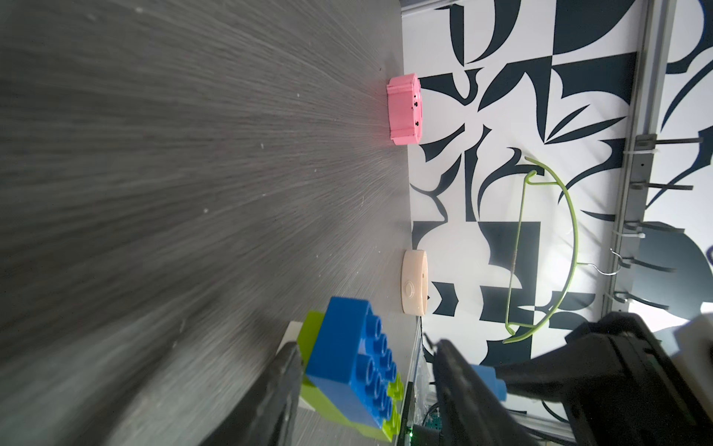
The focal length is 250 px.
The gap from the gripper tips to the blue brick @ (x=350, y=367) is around 0.011 meters.
